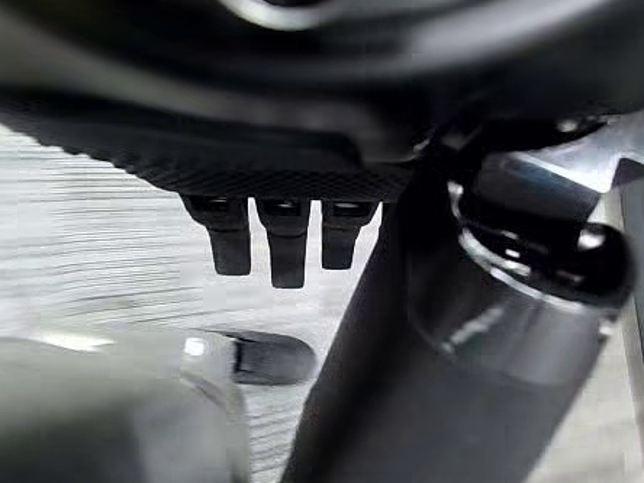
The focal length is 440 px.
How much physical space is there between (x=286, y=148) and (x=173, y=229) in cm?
57.5

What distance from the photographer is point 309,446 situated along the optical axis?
103mm

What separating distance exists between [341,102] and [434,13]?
0.01m

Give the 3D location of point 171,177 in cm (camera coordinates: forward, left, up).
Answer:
(8.4, 2.8, 1.2)

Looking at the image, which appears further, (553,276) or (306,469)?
(306,469)

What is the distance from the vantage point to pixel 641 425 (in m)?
0.83

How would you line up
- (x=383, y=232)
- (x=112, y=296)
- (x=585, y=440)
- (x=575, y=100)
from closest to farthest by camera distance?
(x=575, y=100) → (x=383, y=232) → (x=112, y=296) → (x=585, y=440)

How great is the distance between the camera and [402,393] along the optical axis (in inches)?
3.18

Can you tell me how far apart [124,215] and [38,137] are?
56.9 cm

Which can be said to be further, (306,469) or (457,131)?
(306,469)

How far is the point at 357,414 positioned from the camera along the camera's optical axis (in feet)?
0.30

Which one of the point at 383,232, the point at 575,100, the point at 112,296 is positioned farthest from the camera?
the point at 112,296

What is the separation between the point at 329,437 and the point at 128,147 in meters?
0.07

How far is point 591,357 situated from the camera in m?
0.07

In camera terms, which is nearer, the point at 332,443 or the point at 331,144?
the point at 331,144

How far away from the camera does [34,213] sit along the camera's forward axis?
0.57m

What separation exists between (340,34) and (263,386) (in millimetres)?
605

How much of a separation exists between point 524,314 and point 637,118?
0.03 meters

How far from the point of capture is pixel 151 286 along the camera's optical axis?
590mm

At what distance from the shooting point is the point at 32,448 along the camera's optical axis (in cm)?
14.2

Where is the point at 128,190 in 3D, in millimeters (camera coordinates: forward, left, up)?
(600, 255, 65)

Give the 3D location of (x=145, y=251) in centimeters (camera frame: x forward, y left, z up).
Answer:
(59.5, 23.3, -1.5)

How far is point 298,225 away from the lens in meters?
0.15
